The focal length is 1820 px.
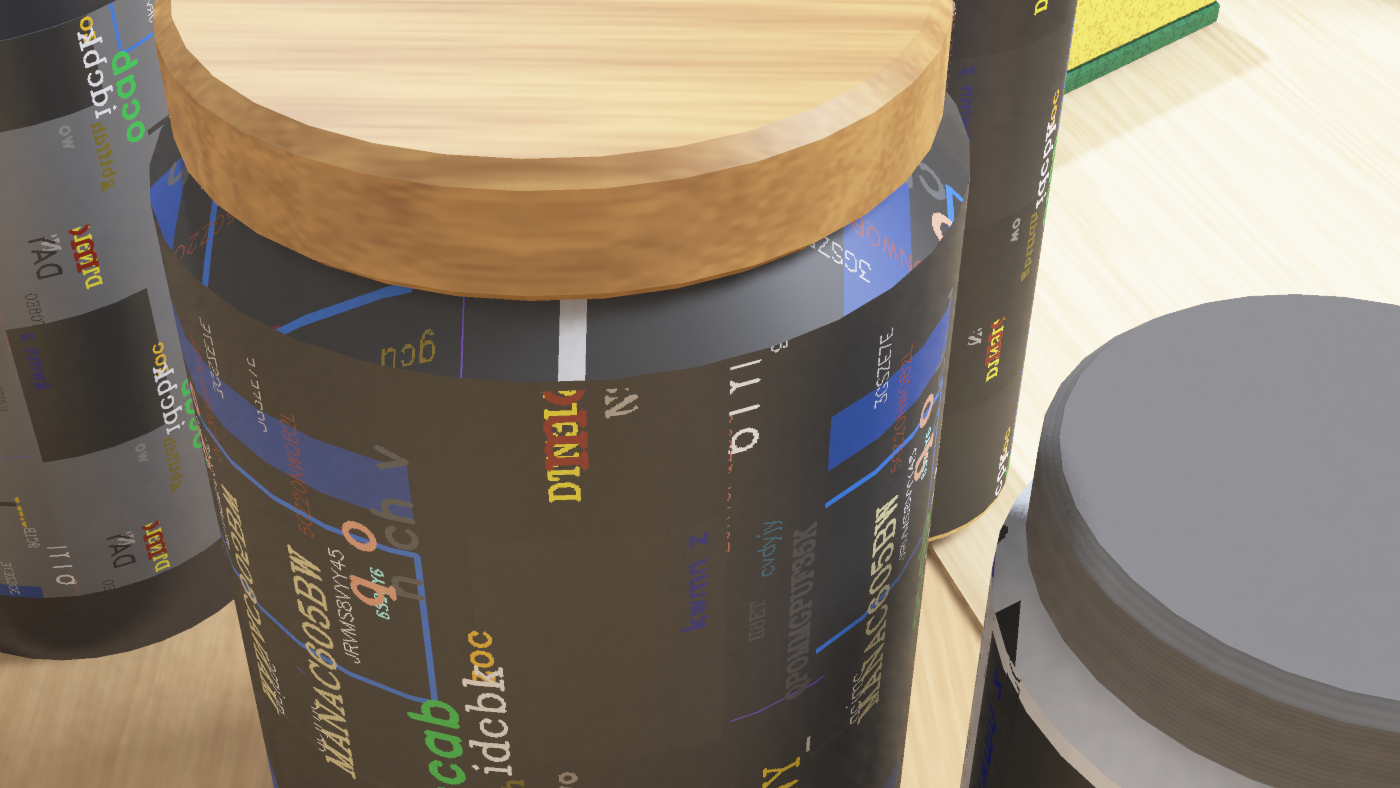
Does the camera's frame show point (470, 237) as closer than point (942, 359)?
Yes

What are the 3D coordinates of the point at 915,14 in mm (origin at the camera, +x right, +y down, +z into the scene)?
(21, -37, 178)

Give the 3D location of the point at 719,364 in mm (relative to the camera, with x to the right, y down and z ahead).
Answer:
(2, -3, 167)

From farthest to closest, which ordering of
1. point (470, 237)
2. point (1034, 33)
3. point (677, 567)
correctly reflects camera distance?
point (1034, 33) → point (677, 567) → point (470, 237)

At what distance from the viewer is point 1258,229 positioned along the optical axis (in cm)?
41.9

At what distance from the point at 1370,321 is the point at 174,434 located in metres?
0.18

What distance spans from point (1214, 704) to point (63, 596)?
204 millimetres

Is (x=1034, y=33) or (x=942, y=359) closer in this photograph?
(x=942, y=359)

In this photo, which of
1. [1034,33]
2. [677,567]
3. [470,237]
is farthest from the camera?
[1034,33]

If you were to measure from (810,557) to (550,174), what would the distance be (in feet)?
0.18

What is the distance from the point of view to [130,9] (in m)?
0.26

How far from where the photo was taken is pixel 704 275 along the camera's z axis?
0.17 m

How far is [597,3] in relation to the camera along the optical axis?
0.590ft

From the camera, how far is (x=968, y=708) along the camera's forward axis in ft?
1.00

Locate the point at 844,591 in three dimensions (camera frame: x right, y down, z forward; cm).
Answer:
(1.6, 2.1, 19.8)

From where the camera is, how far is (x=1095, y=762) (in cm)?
18.2

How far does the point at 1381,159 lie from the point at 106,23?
0.31 m

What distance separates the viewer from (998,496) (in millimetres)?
339

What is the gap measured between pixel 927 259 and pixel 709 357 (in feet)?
0.09

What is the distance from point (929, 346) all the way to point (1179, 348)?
0.03 meters

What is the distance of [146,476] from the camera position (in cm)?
29.6

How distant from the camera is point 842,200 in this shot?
170 mm
